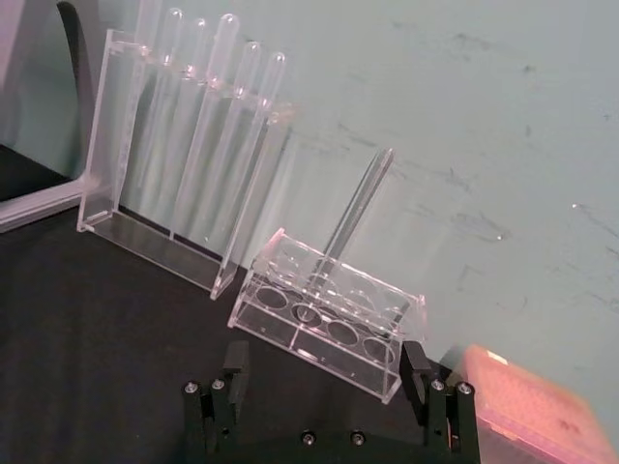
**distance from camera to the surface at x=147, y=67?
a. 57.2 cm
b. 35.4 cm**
b

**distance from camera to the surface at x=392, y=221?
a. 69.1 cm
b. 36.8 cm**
b

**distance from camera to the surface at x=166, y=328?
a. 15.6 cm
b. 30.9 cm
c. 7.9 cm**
b

